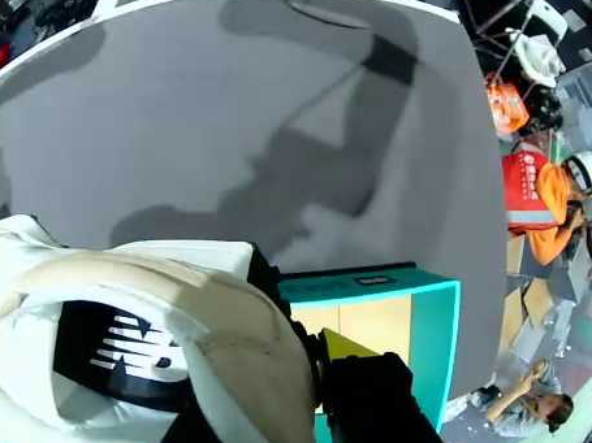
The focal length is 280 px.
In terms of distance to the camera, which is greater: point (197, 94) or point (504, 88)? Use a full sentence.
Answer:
In this photo, of point (197, 94) and point (504, 88), the more distant one is point (504, 88).
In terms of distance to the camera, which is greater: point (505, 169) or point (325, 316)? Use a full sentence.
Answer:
In this photo, of point (505, 169) and point (325, 316), the more distant one is point (505, 169).
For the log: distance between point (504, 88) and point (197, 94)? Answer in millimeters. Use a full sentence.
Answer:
The distance from point (504, 88) to point (197, 94) is 1935 mm.
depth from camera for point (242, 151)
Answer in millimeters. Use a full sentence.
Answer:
The estimated depth of point (242, 151) from the camera is 447 mm.
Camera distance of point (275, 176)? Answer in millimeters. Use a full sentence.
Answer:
The z-distance from the camera to point (275, 176) is 452 mm.
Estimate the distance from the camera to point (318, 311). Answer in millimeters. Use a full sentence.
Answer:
Judging by eye, point (318, 311) is 448 mm from the camera.
